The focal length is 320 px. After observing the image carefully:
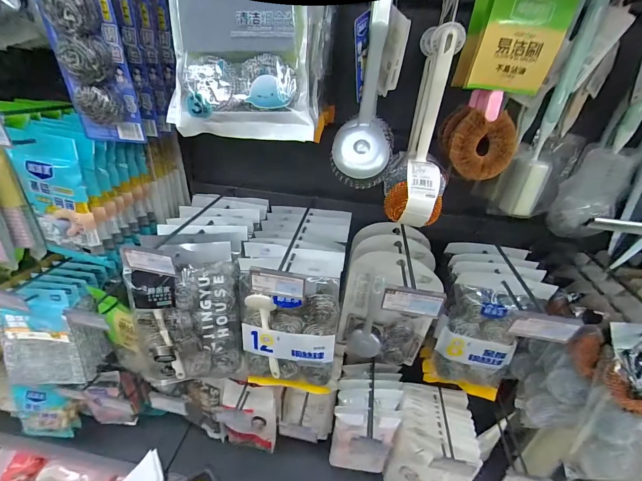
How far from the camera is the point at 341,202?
722mm

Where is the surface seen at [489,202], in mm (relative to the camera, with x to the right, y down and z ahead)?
(262, -58, 494)

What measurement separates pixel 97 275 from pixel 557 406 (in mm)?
951

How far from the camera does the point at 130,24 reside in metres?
0.424

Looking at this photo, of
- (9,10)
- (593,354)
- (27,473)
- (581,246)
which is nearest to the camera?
(9,10)

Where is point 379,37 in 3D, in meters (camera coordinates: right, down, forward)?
(0.062, -0.214, 0.335)

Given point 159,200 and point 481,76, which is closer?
point 481,76

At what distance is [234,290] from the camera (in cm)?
57.5

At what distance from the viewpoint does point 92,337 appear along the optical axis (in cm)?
69.8

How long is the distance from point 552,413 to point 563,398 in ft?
0.142

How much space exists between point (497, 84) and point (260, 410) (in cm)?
79.4

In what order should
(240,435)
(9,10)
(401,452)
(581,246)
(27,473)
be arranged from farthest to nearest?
(27,473) → (240,435) → (401,452) → (581,246) → (9,10)

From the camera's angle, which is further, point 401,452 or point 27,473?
point 27,473

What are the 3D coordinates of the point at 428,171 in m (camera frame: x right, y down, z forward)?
(0.146, -0.094, 0.430)

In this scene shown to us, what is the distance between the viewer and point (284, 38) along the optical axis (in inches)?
11.86

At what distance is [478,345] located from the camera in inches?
23.39

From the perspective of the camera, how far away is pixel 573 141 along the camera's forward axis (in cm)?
50.1

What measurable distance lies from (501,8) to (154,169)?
62.8cm

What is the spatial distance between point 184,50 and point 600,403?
753 mm

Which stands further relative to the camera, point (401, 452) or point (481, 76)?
point (401, 452)

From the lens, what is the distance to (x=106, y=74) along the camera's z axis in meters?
0.416

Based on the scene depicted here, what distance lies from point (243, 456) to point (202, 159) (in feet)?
2.890

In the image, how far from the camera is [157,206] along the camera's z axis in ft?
2.201
